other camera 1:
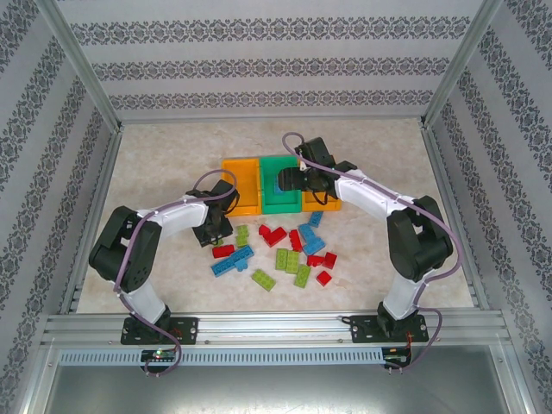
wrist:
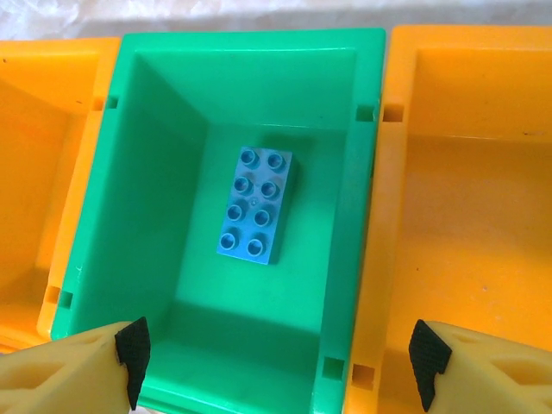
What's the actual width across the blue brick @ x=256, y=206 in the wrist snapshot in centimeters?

3.2cm

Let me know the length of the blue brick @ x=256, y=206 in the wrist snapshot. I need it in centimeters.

6.3cm

